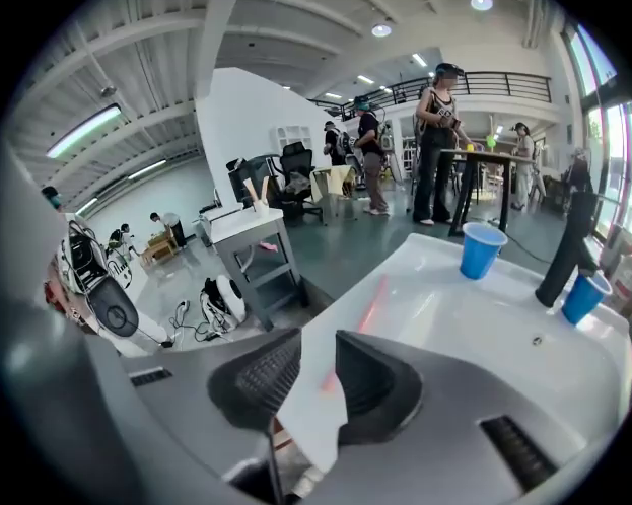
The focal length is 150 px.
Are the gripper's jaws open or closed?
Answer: The gripper's jaws are open, with a gap between them.
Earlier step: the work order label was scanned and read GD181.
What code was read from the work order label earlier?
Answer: GD181
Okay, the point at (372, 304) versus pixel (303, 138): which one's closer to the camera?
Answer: point at (372, 304)
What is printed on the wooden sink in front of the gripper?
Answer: The sink isn't wooden; it is white and smooth, with no printing visible on it.
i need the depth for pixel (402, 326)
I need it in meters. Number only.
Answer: 0.17
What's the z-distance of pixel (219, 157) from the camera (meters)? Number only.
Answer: 1.96
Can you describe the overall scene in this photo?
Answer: A gripper reaches over a white sink in a large, bright indoor space with a high ceiling and a railed upper level. Cups sit at the sink's edge, and several people are standing or working among tables and chairs in the background. Tall windows let in light on the right.
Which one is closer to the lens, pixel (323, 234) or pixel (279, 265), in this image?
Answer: pixel (279, 265)
